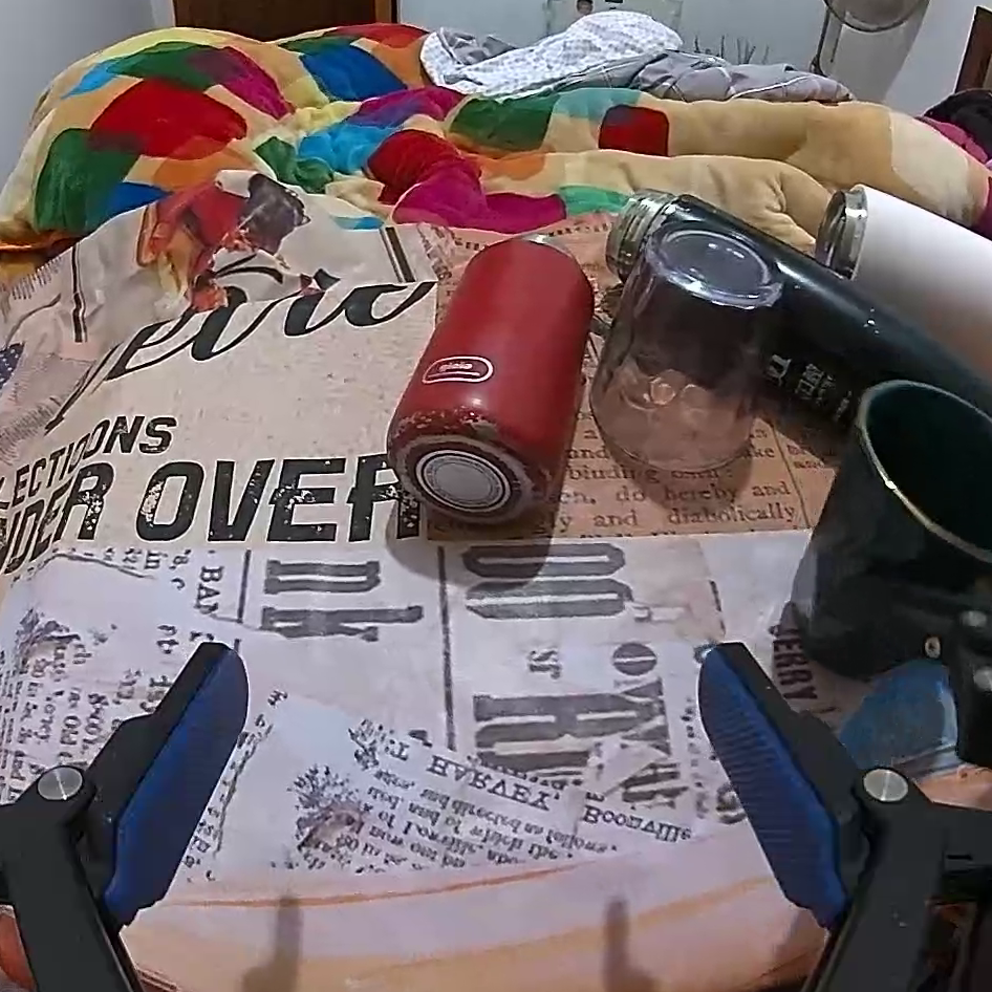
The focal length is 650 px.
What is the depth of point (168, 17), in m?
1.929
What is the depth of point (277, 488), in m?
0.252
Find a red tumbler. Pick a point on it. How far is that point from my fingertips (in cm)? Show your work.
Where the fingertips would meet: pixel (473, 648), depth ≈ 13.1 cm
Red tumbler: pixel (486, 412), depth ≈ 19.6 cm
Ahead = object depth - fingertip depth = 19.6 - 13.1 = 6.5 cm
Right of the fingertips ≈ 0.4 cm
Down from the fingertips ≈ -5.5 cm
Straight-line distance = √(ahead² + right² + down²) = √(6.5² + 0.4² + (-5.5)²) = 8.5 cm
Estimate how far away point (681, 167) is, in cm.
59.7
